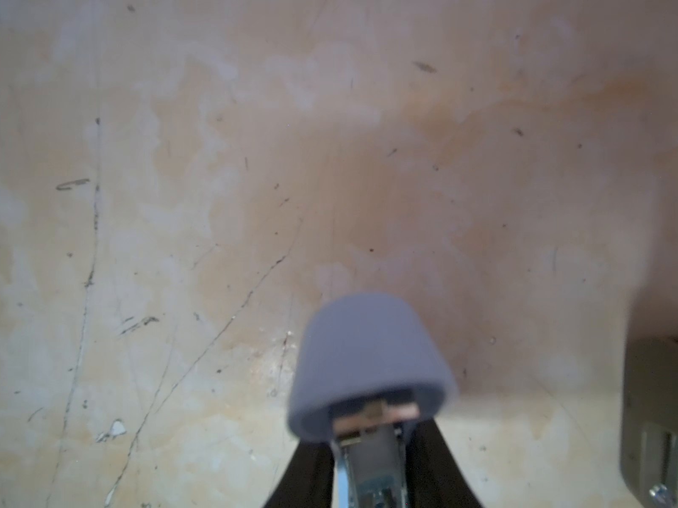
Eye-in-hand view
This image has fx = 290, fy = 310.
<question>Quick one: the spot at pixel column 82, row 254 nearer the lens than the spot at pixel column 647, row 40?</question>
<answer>No</answer>
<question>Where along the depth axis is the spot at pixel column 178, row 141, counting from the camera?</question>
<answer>Around 10.0 centimetres.</answer>
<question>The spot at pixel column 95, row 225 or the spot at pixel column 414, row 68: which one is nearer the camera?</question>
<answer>The spot at pixel column 414, row 68 sits closer.</answer>
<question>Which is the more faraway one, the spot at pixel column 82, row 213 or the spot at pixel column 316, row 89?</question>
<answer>The spot at pixel column 82, row 213 is farther.</answer>
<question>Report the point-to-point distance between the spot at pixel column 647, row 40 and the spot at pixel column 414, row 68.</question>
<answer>Straight line: 6.7 centimetres.</answer>
